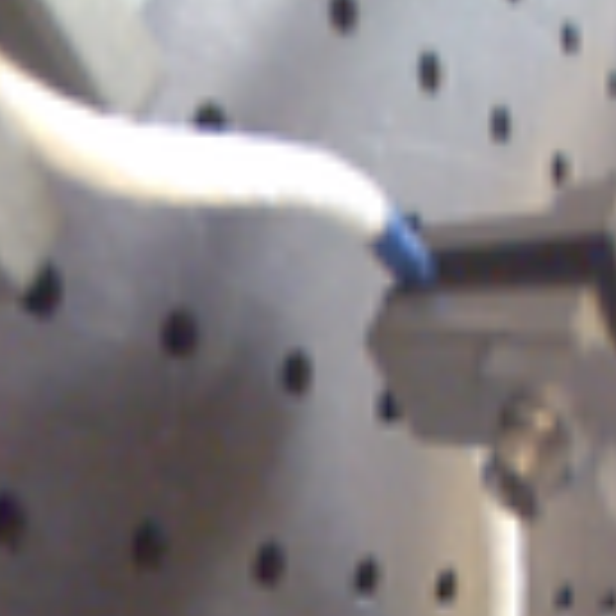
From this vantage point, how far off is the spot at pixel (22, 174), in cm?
9cm

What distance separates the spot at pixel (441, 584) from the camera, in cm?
20cm

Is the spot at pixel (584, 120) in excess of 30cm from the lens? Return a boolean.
false

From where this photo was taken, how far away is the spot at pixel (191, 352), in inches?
6in

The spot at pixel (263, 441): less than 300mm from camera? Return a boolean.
true

